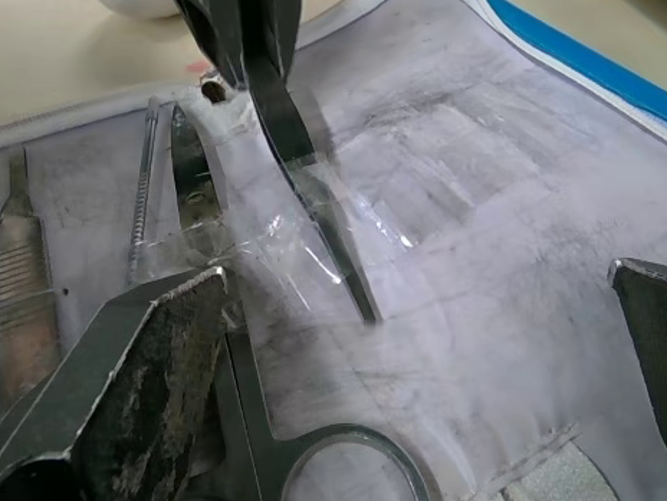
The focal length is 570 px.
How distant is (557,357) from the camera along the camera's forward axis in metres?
0.09

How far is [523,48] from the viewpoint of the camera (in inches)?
5.71

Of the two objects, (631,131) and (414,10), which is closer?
(631,131)

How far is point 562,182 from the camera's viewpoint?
11.2cm

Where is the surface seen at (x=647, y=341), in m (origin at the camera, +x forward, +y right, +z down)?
(0.086, 0.050, 0.014)

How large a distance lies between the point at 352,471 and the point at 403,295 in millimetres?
33

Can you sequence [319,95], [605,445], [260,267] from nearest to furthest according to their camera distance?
[605,445]
[260,267]
[319,95]

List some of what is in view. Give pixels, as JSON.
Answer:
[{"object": "ring-handled scissors", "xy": [335, 483]}]

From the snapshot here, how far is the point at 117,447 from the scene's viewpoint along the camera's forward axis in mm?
62

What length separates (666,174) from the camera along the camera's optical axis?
109mm

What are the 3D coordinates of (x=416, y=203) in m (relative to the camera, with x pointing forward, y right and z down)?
(0.115, 0.017, -0.010)

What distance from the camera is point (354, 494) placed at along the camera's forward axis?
82mm

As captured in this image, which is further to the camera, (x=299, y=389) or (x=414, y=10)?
(x=414, y=10)

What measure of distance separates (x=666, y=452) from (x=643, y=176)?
0.06m

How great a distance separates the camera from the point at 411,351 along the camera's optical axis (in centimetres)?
9.7

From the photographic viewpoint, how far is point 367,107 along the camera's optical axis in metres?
0.14

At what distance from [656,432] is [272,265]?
2.79 inches
